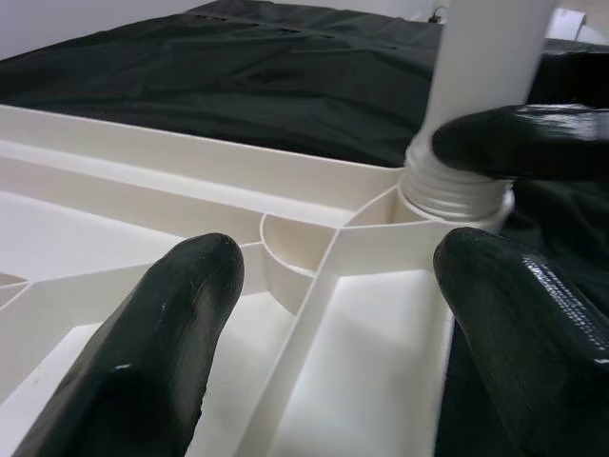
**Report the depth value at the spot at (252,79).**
37.2 centimetres.

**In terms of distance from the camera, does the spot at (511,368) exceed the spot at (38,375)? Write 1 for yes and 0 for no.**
0

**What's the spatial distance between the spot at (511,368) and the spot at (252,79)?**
35.7 centimetres.

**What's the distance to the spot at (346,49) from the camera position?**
39.3 centimetres.

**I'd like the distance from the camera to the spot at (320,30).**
49.4 centimetres.

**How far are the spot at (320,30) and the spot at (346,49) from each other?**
12.5 centimetres.

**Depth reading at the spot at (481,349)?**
7.9 centimetres.

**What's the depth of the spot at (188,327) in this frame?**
6.5 centimetres.

